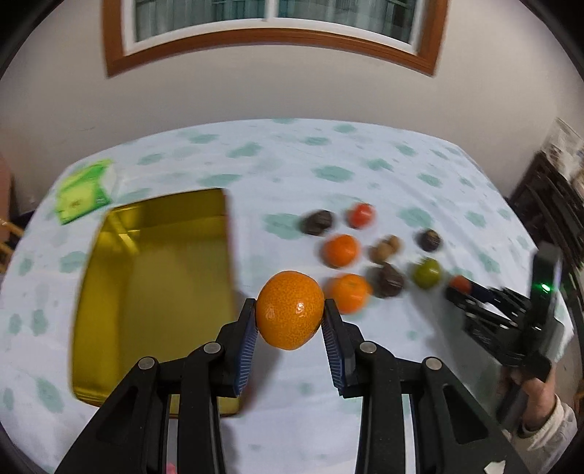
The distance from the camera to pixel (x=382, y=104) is 33.1 in.
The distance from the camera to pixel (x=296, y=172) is 14.3 in.
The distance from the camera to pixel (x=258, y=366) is 7.2 in.
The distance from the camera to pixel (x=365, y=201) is 13.0 in.
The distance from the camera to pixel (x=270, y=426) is 5.9 in.
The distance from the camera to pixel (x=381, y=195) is 13.4 in.
